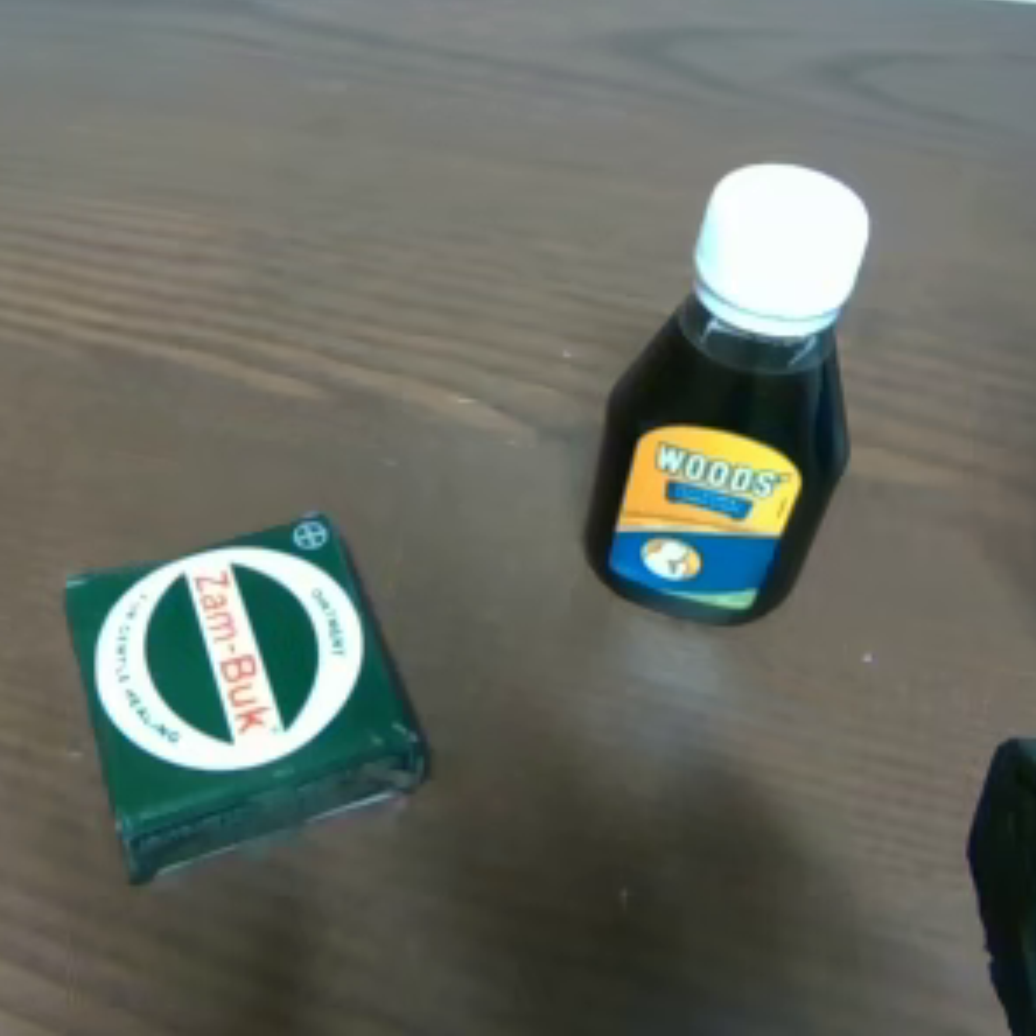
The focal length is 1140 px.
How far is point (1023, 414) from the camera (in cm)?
33.7
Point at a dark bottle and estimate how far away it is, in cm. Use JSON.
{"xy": [726, 411], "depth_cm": 23.6}
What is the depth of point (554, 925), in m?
0.23
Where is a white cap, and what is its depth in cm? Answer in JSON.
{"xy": [789, 218], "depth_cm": 21.5}
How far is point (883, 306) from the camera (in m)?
0.37
